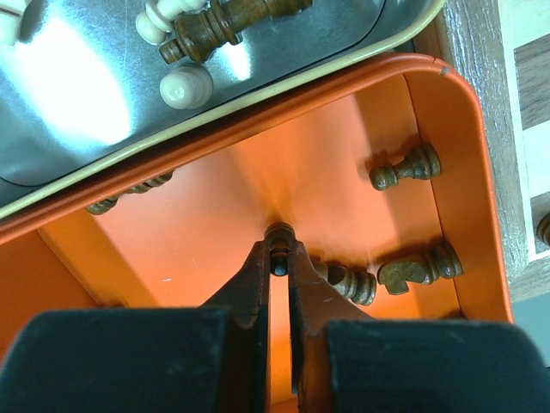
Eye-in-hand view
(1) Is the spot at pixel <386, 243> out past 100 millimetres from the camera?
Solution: Yep
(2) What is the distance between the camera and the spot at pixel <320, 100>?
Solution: 83 millimetres
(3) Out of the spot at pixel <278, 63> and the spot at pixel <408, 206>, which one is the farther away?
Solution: The spot at pixel <408, 206>
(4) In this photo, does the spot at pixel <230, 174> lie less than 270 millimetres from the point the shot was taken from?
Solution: Yep
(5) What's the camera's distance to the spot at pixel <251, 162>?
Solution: 148 millimetres
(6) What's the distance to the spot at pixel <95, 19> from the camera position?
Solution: 122 millimetres
